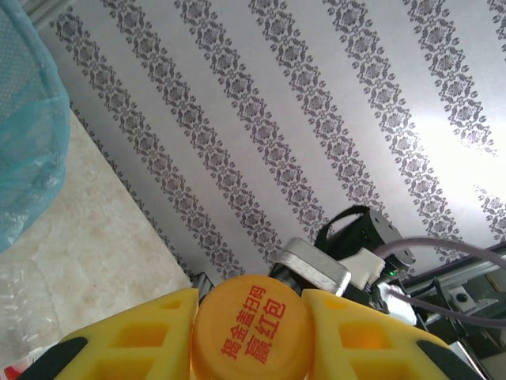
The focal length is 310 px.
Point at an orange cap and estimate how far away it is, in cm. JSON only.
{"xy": [254, 326], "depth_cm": 7.6}
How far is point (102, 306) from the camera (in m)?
0.511
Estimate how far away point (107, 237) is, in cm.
59.8
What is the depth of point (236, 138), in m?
0.738
